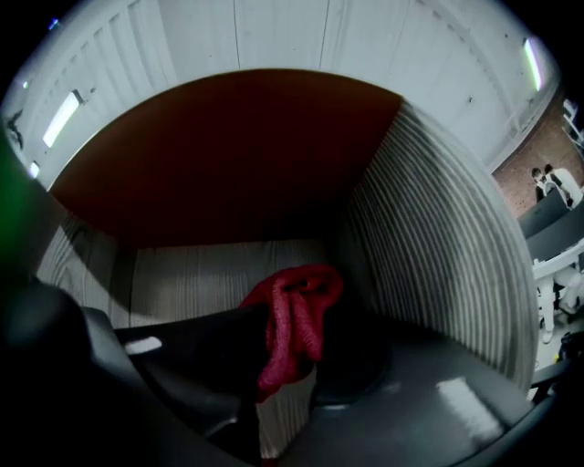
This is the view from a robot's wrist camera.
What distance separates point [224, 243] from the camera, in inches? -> I'd estimate 5.4 inches.
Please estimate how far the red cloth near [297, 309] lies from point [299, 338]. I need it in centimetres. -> Straight line: 2.0 centimetres.
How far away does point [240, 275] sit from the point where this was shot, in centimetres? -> 12.4 centimetres from the camera.
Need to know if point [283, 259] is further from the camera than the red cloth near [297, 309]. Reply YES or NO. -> YES
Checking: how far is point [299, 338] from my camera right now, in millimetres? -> Depth: 79 millimetres.
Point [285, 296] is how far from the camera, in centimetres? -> Maybe 9.0 centimetres.
